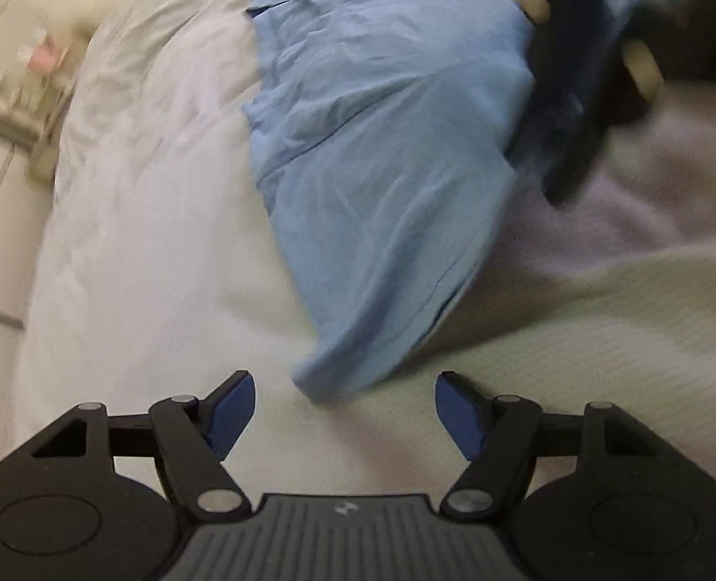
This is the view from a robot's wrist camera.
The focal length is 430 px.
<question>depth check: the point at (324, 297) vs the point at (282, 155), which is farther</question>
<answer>The point at (282, 155) sits farther back.</answer>
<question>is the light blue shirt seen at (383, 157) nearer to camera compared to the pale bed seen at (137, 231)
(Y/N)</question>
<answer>Y</answer>
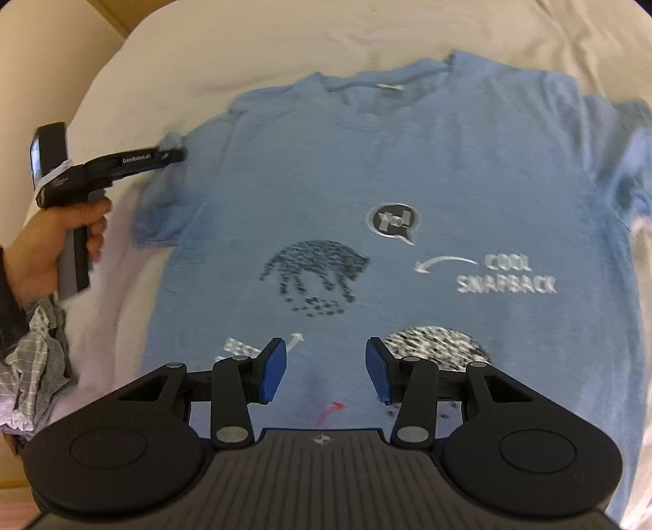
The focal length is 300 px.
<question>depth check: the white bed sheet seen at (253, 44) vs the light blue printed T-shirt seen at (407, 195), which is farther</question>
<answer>The white bed sheet sits farther back.</answer>
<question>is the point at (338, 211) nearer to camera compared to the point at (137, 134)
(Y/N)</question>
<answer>Y</answer>
